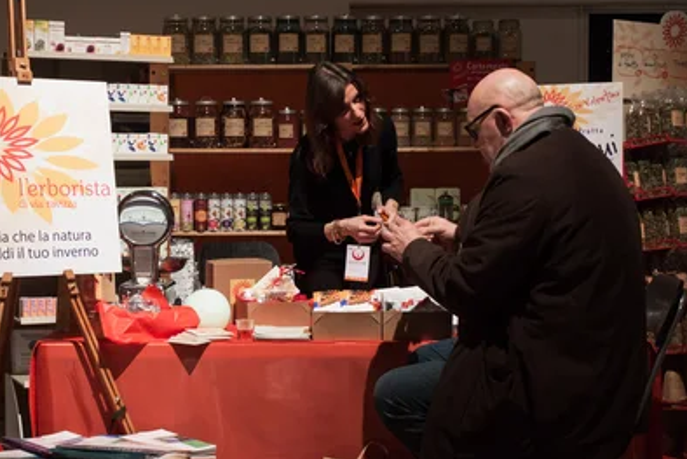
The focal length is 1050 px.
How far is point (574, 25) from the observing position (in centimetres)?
671

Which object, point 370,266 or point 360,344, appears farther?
point 370,266

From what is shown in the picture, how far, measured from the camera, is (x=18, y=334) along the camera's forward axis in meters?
4.75

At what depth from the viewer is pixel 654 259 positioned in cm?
385

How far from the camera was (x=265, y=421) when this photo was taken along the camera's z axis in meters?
3.14

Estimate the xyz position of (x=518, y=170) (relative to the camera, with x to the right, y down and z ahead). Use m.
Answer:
(0.40, -0.14, 2.44)

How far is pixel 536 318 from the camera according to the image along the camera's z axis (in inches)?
96.8

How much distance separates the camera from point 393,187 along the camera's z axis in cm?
404

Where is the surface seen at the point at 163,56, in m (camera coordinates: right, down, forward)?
(-0.86, -0.82, 4.95)

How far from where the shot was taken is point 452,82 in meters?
5.99

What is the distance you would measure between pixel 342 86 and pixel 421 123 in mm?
2393

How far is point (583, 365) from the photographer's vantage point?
2.44m

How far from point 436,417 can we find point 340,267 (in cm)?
146

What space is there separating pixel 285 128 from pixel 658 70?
243 cm

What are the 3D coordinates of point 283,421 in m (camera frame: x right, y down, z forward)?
(-0.18, 0.58, 3.14)

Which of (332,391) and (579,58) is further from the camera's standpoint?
(579,58)

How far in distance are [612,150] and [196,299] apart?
1.61 m

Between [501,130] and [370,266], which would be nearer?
[501,130]

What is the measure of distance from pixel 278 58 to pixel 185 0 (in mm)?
810

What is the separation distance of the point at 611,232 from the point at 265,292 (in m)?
1.27

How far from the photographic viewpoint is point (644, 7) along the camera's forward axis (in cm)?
680

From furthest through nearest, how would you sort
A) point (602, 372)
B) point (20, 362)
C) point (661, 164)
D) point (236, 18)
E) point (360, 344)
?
point (236, 18), point (20, 362), point (661, 164), point (360, 344), point (602, 372)

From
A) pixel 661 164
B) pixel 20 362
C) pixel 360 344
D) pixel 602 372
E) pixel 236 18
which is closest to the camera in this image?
pixel 602 372
